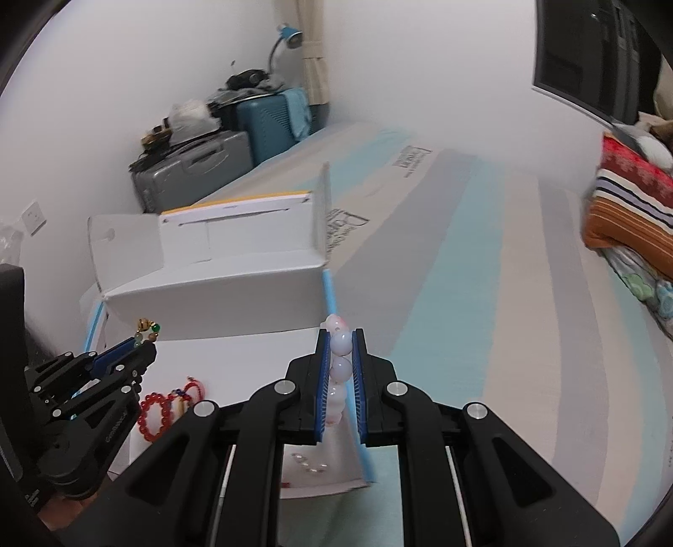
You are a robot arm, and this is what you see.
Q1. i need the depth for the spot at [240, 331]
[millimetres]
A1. About 352 mm.

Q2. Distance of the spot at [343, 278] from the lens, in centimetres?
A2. About 45.4 cm.

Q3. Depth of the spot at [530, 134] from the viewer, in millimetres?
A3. About 746 mm.

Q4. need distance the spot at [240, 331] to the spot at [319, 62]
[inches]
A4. About 47.4 in.

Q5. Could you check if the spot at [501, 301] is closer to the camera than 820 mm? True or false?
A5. True.

